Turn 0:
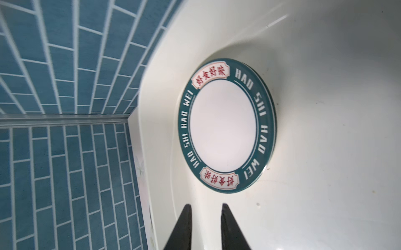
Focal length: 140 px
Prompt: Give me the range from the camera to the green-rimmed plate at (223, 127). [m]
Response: 0.211 metres

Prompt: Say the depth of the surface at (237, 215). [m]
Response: 0.222 metres

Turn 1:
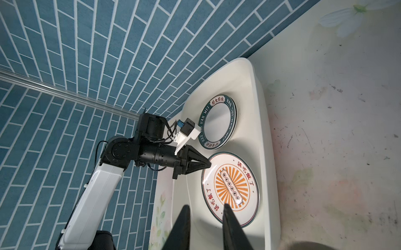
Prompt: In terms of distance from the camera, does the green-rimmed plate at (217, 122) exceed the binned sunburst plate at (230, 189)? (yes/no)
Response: yes

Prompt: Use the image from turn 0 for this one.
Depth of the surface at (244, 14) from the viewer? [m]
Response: 0.156 metres

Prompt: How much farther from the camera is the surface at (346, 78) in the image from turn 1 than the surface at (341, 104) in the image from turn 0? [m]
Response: 0.135 metres

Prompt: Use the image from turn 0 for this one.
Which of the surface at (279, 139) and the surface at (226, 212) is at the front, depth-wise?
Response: the surface at (226, 212)

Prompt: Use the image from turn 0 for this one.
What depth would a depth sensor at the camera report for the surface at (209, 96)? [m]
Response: 0.224 metres

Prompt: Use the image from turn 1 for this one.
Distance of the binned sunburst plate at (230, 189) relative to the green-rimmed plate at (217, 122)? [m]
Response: 0.204 metres

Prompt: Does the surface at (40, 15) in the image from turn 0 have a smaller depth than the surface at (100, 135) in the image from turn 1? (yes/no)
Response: yes

